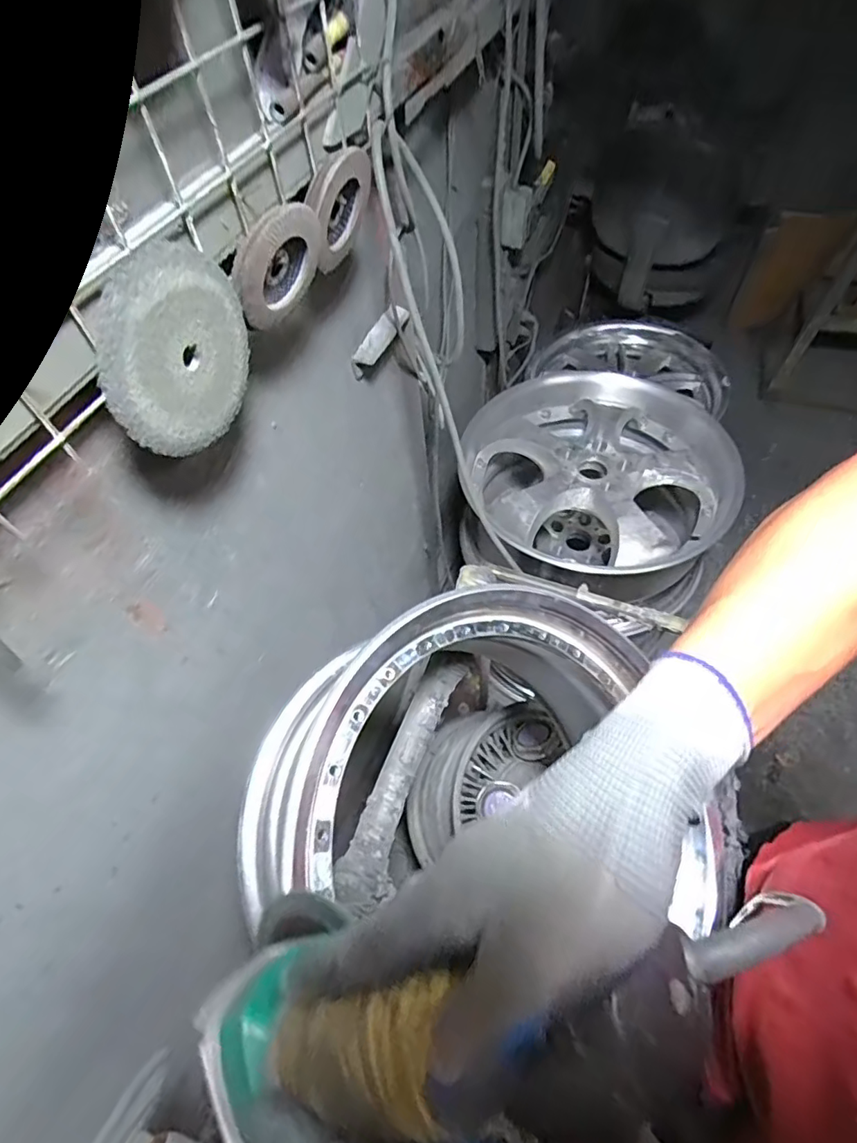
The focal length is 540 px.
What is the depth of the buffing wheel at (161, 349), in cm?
38.2
